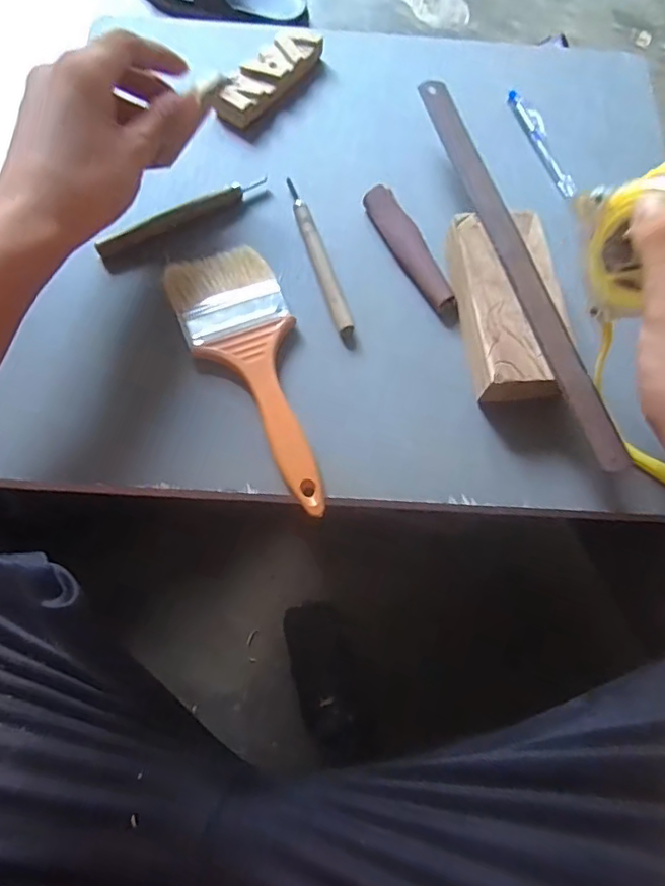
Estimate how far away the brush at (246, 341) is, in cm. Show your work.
Edges: (204, 257), (320, 517)
True size across the line of sight ≈ 17.8 cm
Size in pixels = √((320 − 204)² + (517 − 257)²) = 285 px
Focal length ≈ 570 px
Depth = focal length × true size ÷ size in pixels = 570 × 17.8 ÷ 285 = 35.6 cm
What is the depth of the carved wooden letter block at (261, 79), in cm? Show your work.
Edges: (222, 121), (315, 32)
True size across the line of sight ≈ 10.0 cm
Size in pixels = √((315 − 222)² + (121 − 32)²) = 129 px
Depth = focal length × true size ÷ size in pixels = 570 × 10.0 ÷ 129 = 44.2 cm
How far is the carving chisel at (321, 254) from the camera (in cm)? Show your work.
Edges: (289, 178), (353, 347)
True size across the line of sight ≈ 12.2 cm
Size in pixels = √((353 − 289)² + (347 − 178)²) = 181 px
Depth = focal length × true size ÷ size in pixels = 570 × 12.2 ÷ 181 = 38.4 cm
